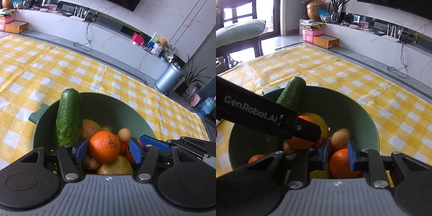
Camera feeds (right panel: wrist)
Of the spot at (286, 32) and the spot at (244, 103), the one with the larger depth is the spot at (286, 32).
Of the spot at (254, 83) and the spot at (419, 47), the one with the larger depth is the spot at (419, 47).
Of the spot at (318, 128) and the spot at (316, 27), the one with the larger depth is the spot at (316, 27).
